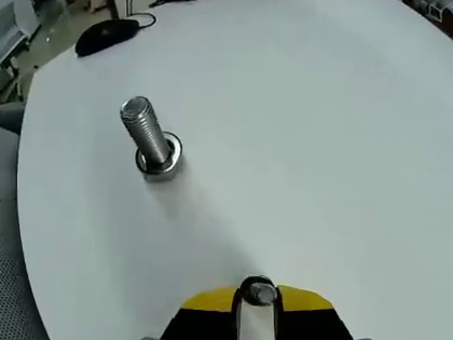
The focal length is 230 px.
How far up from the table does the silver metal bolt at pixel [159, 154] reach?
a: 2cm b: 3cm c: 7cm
c
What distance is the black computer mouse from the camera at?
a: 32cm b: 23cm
b
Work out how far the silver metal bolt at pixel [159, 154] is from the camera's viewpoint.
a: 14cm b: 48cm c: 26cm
a
